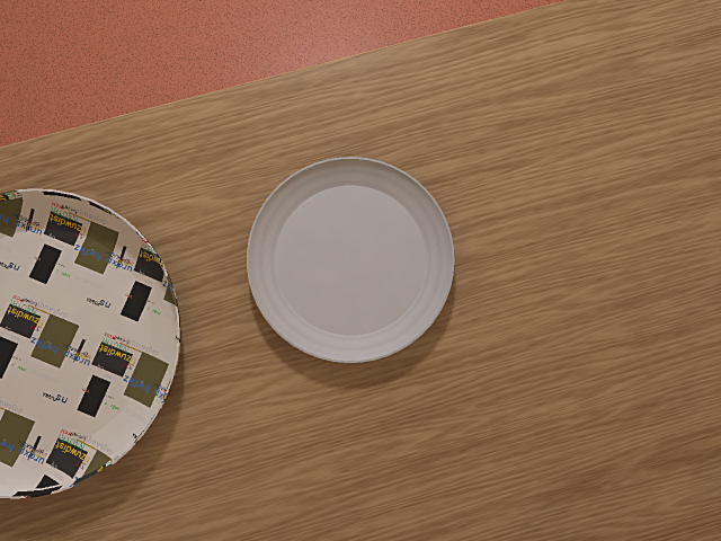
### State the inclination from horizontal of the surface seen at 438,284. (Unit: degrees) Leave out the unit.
26

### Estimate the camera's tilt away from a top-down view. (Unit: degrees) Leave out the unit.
6

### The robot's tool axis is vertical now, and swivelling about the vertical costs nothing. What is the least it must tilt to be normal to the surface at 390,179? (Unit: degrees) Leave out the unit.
25

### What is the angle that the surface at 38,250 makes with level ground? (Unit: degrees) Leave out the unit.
0

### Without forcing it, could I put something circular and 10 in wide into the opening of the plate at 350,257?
no

